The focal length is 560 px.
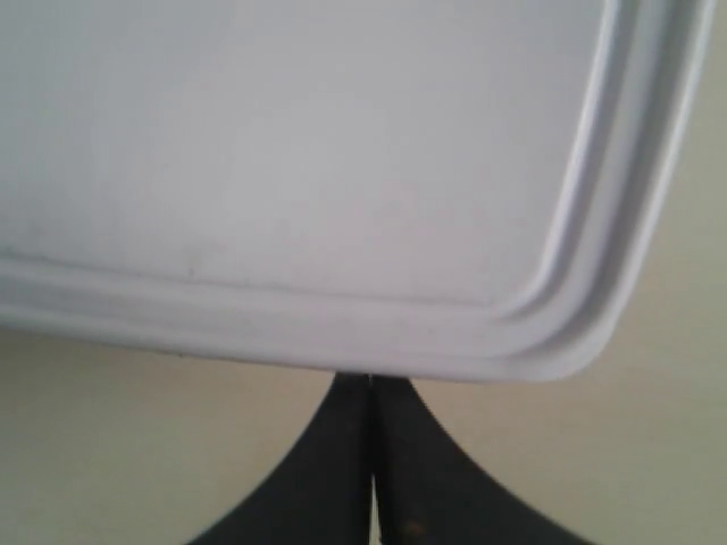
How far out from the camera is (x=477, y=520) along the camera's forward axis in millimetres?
64

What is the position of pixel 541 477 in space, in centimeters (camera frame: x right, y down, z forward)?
(5.7, 7.2, 17.8)

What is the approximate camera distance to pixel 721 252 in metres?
0.152

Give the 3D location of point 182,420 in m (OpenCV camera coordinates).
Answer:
(-0.060, 0.057, 0.187)

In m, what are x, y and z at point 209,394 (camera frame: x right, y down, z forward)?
(-0.050, 0.047, 0.183)

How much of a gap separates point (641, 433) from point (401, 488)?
0.128 m

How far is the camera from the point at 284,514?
0.219ft

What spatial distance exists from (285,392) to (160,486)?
0.197 ft

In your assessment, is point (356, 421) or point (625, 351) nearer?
point (356, 421)

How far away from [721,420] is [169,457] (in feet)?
0.571

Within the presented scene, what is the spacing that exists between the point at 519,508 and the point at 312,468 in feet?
0.091

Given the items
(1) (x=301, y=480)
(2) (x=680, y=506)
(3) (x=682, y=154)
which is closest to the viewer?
(1) (x=301, y=480)

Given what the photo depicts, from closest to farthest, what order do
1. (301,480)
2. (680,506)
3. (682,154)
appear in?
1. (301,480)
2. (682,154)
3. (680,506)

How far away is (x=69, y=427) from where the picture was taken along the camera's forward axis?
0.193 metres

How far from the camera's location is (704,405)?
0.542 ft

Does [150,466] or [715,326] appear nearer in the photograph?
[715,326]

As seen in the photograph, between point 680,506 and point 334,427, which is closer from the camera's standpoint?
point 334,427

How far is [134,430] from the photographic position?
191mm

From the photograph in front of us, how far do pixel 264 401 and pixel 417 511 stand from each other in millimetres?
122

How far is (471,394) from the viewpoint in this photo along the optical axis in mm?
173

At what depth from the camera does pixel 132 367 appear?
0.604 feet

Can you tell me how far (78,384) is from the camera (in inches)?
7.41

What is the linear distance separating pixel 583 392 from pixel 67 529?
0.186 meters
